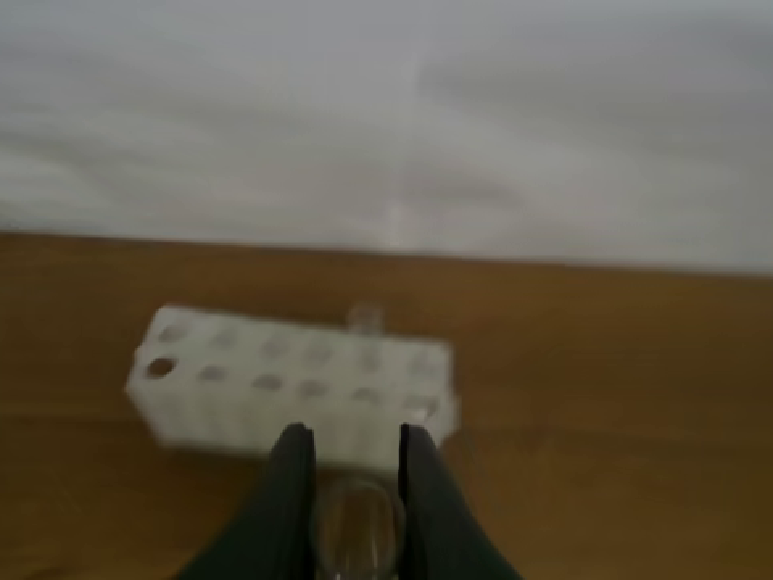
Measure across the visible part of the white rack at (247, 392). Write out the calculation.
True size ≈ 23.0 cm
Edges: (132, 363), (459, 409)
Apparent size = √((459 − 132)² + (409 − 363)²) = 330 px
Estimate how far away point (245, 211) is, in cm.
45.0
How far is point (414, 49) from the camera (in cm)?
33.7
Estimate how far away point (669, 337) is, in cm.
44.6
